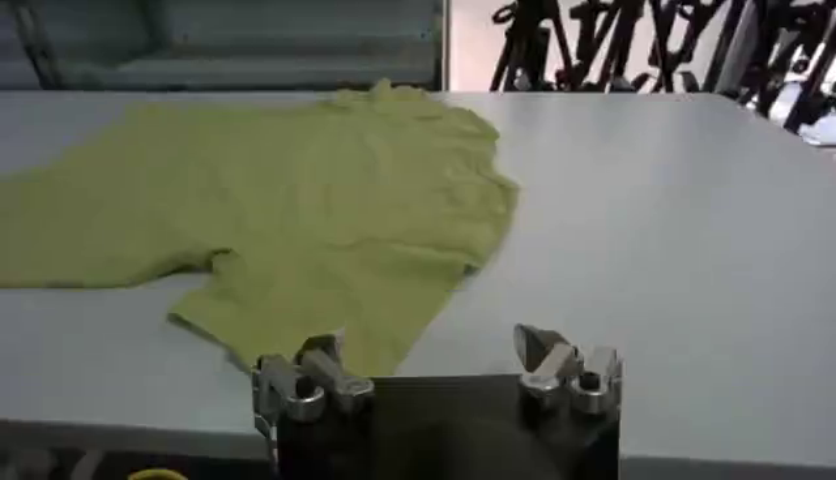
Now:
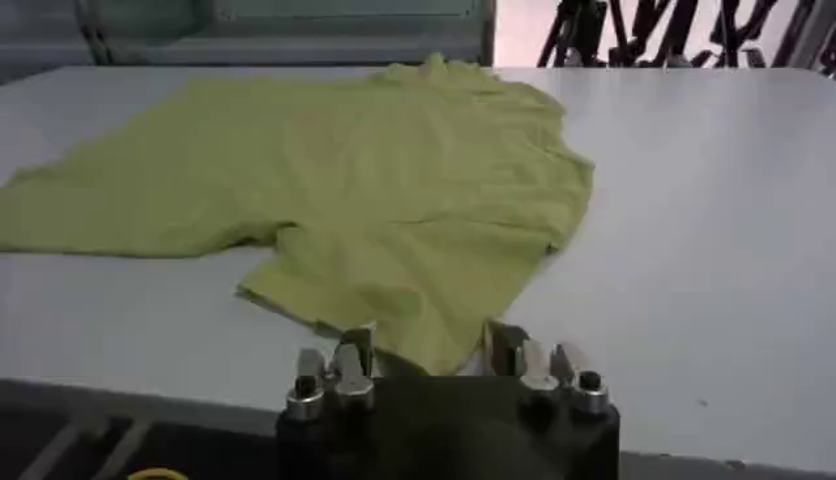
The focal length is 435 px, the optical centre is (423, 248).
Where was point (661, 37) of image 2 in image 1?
[603, 60]
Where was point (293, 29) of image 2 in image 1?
[250, 51]
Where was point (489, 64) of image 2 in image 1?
[439, 88]
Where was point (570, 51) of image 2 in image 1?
[519, 72]
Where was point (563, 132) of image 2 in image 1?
[496, 156]
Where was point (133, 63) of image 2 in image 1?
[83, 85]
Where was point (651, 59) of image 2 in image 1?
[595, 81]
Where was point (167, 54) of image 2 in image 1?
[120, 75]
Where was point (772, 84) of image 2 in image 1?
[694, 108]
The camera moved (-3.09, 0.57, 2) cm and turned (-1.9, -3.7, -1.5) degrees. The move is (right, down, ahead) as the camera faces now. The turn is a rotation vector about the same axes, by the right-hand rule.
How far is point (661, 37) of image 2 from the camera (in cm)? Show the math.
In image 1: (603, 60)
Lens distortion: small
Without the rotation = (603, 60) rotated by (1.9, 3.7, 1.5) degrees = (645, 42)
Shift in x = 645 - 661 = -16 px
Pixels from centre = 645 - 423 = 222 px
Depth = (focal length * move right - pixels from centre * move ahead) / shift = (435 * (-3.09) - 222 * 2) / (-16) = (-1344.15 - 444) / (-16) = -1788.15 / (-16) = 111.8 cm
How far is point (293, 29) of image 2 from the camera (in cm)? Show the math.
In image 1: (250, 51)
Lens distortion: small
Without the rotation = (250, 51) rotated by (1.9, 3.7, 1.5) degrees = (285, 34)
Shift in x = 285 - 293 = -8 px, too small to triangulate
Depth by eye ≈ 124.1 cm
